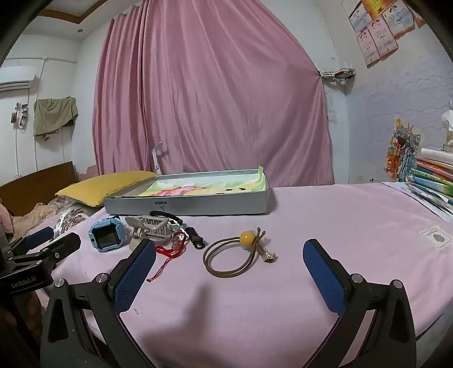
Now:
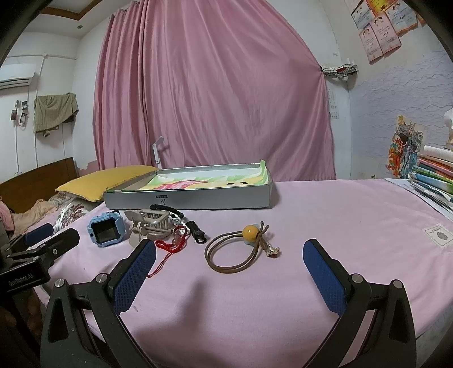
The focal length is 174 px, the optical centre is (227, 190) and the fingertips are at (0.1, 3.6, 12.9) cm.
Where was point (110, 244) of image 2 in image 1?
[111, 249]
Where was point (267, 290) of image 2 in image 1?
[262, 293]
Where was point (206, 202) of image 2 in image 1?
[204, 209]
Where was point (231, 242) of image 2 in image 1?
[229, 247]
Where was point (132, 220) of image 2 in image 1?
[132, 225]
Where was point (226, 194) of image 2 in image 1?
[224, 201]
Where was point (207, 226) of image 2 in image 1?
[205, 232]
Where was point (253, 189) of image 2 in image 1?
[251, 195]
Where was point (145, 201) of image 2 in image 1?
[144, 207]
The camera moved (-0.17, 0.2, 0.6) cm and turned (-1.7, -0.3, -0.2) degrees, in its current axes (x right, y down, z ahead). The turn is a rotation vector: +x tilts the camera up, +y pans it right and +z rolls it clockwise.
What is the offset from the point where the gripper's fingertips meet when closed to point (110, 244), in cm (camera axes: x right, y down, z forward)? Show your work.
Match in image 1: (111, 249)
Lens distortion: too large to triangulate
Estimated depth: about 19.4 cm
Right of the camera: about -16.3 cm
Down from the camera: about 7.4 cm
From the fingertips = (right, down, depth) - fingertips = (-16.3, 7.4, 19.4) - (0.1, 3.6, 12.9) = (-16.4, 3.8, 6.5) cm
Is that point where the fingertips would close? no
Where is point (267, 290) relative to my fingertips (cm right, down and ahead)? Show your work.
Match in image 1: (262, 293)
Lens distortion: too large to triangulate
Estimated depth: about 12.3 cm
Right of the camera: about 3.2 cm
Down from the camera: about 8.2 cm
From the fingertips = (right, down, depth) - fingertips = (3.2, 8.2, 12.3) - (0.1, 3.6, 12.9) = (3.1, 4.6, -0.6) cm
Is that point where the fingertips would close? no
